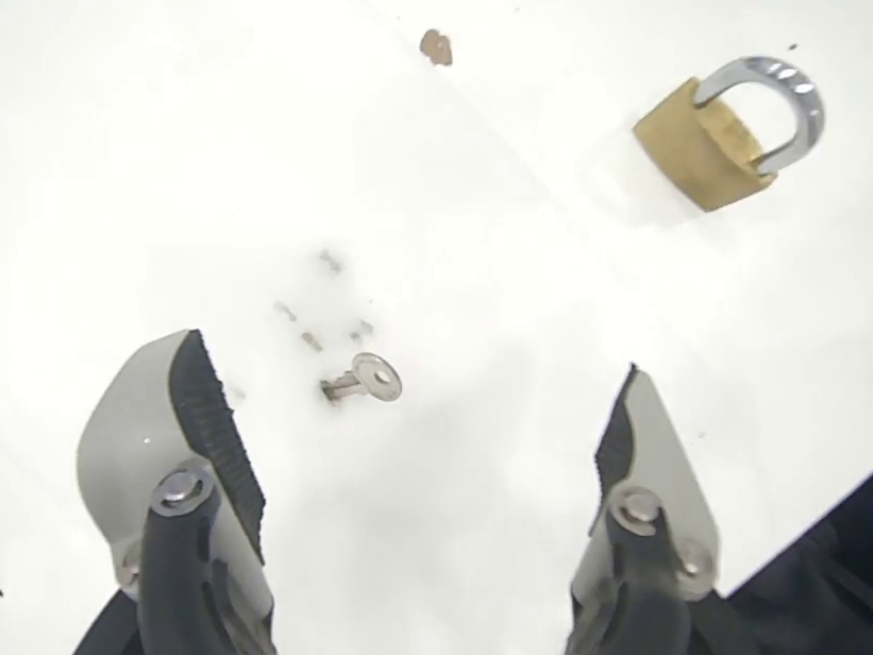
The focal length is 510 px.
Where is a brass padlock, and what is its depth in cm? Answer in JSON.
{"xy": [694, 137], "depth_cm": 17.0}
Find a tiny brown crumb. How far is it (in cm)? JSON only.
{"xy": [434, 44], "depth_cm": 18.4}
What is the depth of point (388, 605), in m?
0.190
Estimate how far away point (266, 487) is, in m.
0.184
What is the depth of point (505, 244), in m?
0.191
